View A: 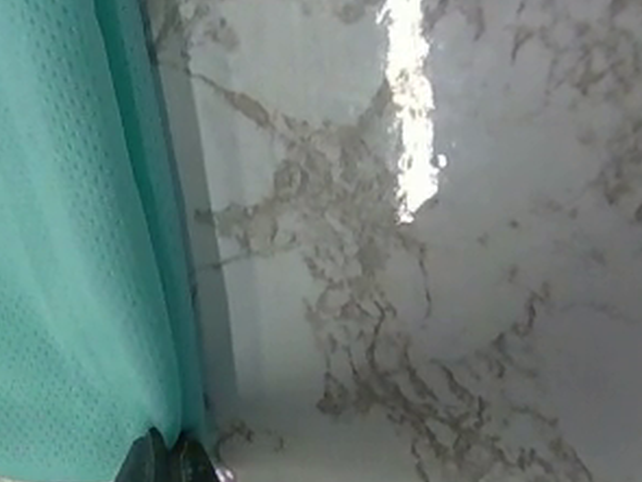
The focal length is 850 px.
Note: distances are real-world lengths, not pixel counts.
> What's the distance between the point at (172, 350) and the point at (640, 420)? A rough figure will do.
0.07 m.
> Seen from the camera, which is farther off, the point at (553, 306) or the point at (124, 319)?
The point at (124, 319).
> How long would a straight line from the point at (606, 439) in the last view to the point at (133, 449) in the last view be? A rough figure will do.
0.07 m.
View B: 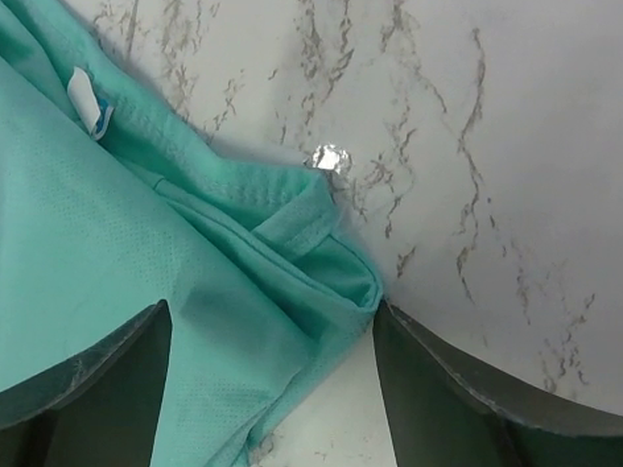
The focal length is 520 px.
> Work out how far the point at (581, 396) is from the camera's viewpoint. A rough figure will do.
0.14 m.
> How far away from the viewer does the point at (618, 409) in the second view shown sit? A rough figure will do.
0.13 m.
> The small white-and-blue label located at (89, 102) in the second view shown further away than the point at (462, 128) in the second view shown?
Yes.
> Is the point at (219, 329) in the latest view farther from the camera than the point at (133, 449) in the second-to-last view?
Yes.
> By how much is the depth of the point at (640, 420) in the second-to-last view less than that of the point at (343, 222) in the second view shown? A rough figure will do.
0.04 m.
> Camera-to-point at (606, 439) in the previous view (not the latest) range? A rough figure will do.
0.11 m.
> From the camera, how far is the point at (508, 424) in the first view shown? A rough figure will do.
0.12 m.
